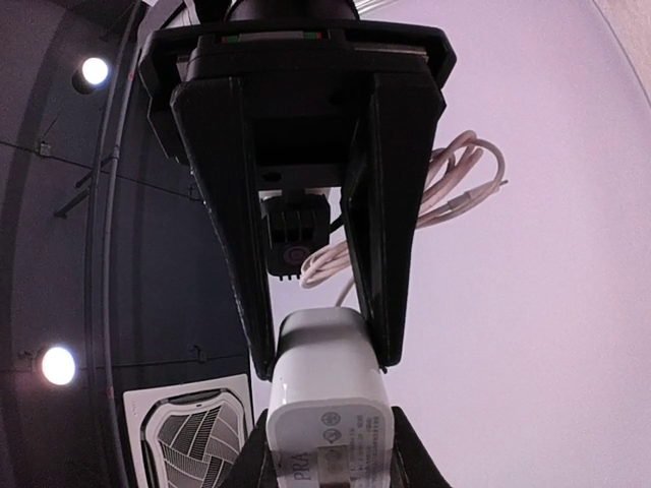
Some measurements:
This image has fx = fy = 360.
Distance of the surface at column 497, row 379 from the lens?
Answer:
approx. 53 cm
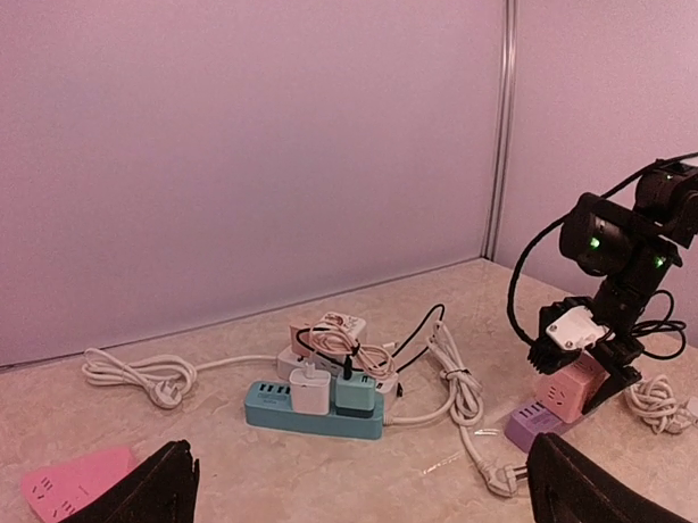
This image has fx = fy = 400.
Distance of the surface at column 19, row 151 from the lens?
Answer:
approx. 41 cm
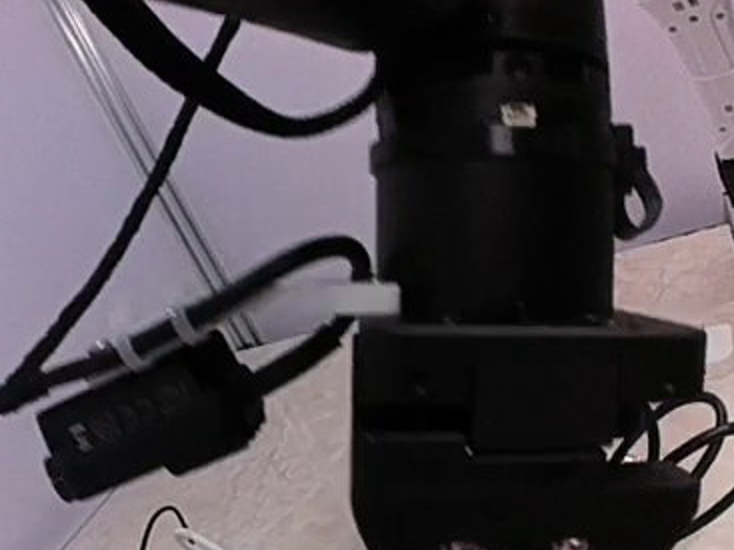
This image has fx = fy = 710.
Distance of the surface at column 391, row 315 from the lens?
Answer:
approx. 15 cm
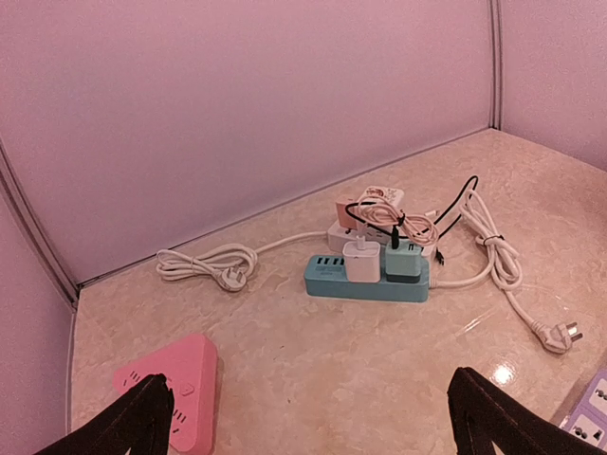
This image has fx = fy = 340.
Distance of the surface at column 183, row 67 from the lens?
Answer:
approx. 49 cm
